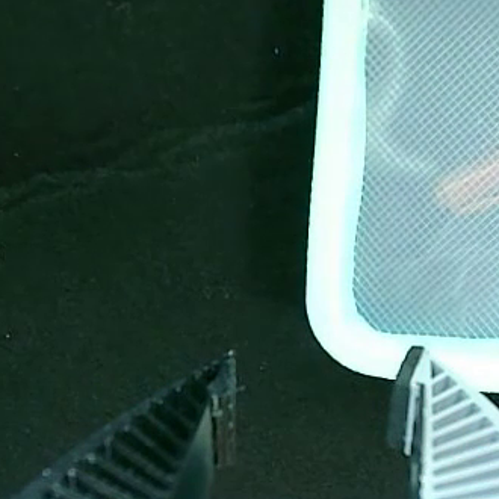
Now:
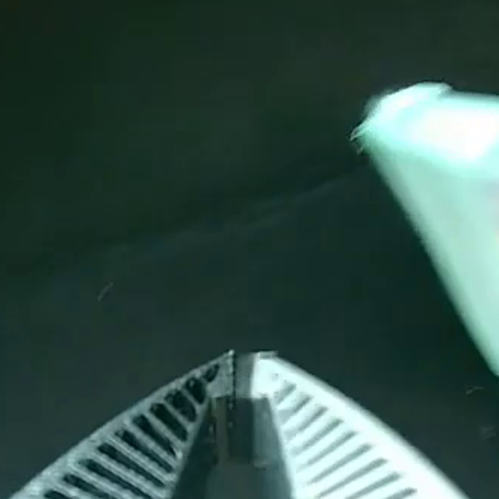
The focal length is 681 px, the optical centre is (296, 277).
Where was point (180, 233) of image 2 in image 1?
[89, 185]
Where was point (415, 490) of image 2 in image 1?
on the gripper
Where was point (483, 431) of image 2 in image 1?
hidden
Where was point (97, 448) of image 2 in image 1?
on the gripper
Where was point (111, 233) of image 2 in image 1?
out of view
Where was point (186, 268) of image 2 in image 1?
[104, 232]
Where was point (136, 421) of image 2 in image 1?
on the gripper
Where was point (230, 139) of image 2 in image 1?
[145, 49]
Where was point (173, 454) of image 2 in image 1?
on the gripper
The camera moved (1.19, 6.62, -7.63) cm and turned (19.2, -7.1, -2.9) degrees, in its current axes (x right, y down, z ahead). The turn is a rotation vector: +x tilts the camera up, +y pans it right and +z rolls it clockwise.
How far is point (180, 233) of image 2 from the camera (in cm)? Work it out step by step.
Same point in image 1: (89, 185)
Lens distortion: small
Corrected for the turn = (89, 185) rotated by (-19.2, 7.1, 2.9) degrees = (177, 407)
Shift in y = 407 - 233 = 174 px
Pixels from centre = 407 - 277 = 130 px
Depth = (focal length * move down - pixels from centre * move ahead) / shift = (681 * 6.62 - 130 * (-7.63)) / 174 = (4508.22 - (-991.9)) / 174 = 5500.12 / 174 = 31.6 cm
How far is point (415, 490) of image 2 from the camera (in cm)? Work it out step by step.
Same point in image 1: it moves with the camera, so can't triangulate
Estimated depth ≈ 9.4 cm
